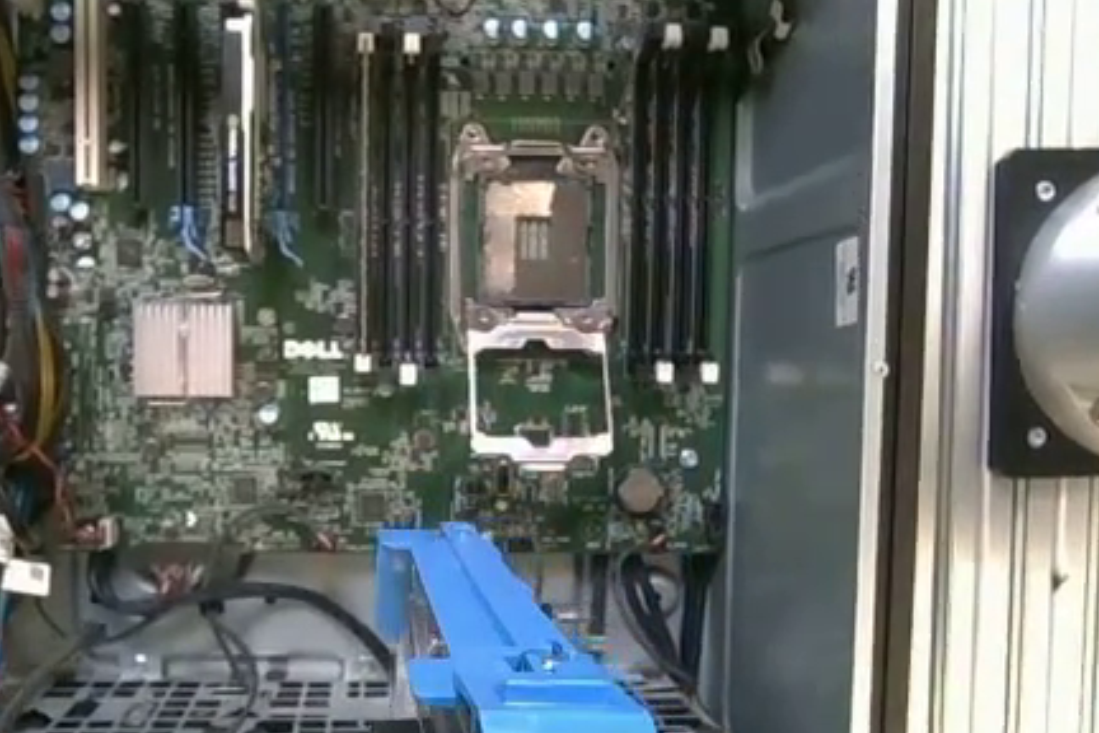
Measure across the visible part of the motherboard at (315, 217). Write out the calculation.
Real span ~ 30.5 cm
Endpoints: (49, 217), (728, 217)
Span in pixels = 728 - 49 = 679 px
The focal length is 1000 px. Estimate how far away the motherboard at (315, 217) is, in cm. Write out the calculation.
Distance = focal length * real span / span in pixels = 1000 * 30.5 / 679 = 44.9 cm
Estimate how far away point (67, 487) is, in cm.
44.7
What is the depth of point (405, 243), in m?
0.450
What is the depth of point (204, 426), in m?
0.455
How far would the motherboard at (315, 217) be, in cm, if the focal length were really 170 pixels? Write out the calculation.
Distance = focal length * real span / span in pixels = 170 * 30.5 / 679 = 7.6 cm
